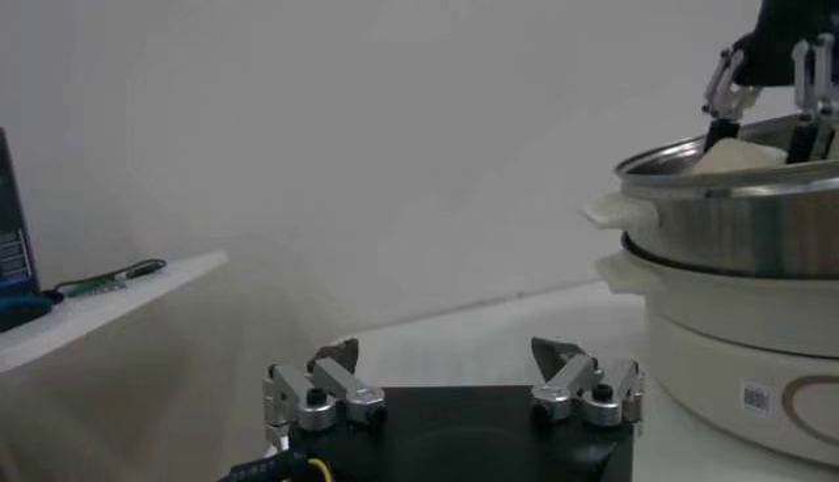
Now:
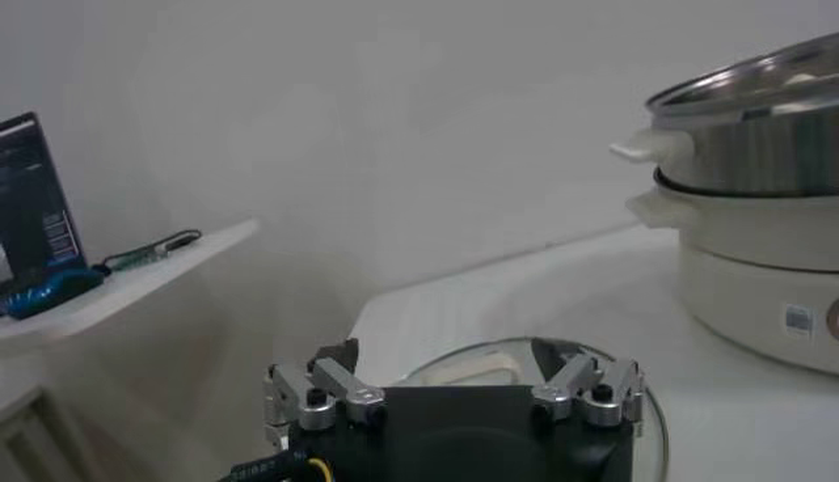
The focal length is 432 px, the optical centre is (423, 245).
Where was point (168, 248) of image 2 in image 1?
[129, 276]
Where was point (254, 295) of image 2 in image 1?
[218, 328]
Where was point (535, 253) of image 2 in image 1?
[507, 302]
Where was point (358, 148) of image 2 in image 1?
[336, 186]
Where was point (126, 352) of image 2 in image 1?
[74, 381]
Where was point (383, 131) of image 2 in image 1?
[362, 171]
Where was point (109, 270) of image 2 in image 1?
[62, 296]
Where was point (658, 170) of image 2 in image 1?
[626, 235]
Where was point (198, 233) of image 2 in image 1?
[163, 262]
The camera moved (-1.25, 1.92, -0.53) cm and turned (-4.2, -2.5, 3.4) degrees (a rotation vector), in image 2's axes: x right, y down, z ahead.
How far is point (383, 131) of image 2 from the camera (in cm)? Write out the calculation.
Same point in image 1: (362, 171)
Lens distortion: small
Corrected for the turn = (362, 171) rotated by (4.2, 2.5, -3.4) degrees = (375, 142)
Parallax in y = 142 - 131 = 11 px
Pixels from centre = 142 - 245 = -103 px
Depth = (focal length · move down - pixels from centre · move ahead) / parallax = (432 · 1.92 - (-103) · (-0.53)) / 11 = (829.44 - 54.59) / 11 = 774.85 / 11 = 70.4 cm
